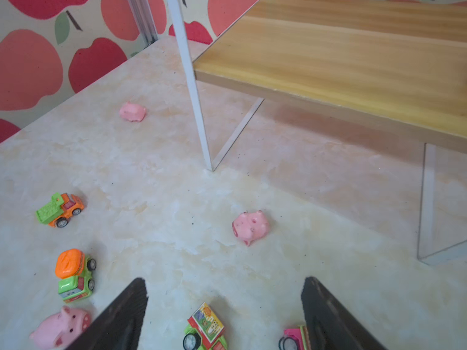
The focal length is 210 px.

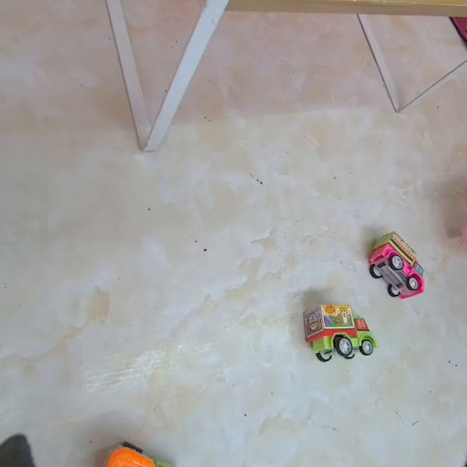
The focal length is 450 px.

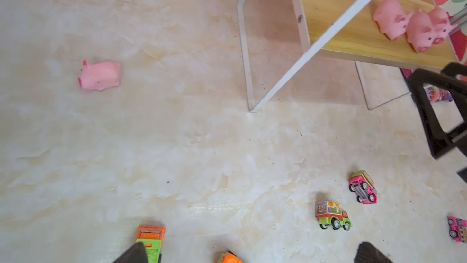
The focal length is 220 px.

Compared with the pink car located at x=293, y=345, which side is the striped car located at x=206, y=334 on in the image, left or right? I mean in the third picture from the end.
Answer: left
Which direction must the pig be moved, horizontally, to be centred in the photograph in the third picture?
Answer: left
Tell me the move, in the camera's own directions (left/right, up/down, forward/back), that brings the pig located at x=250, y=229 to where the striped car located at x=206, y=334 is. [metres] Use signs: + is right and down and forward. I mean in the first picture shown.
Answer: -0.048, 0.078, -0.049
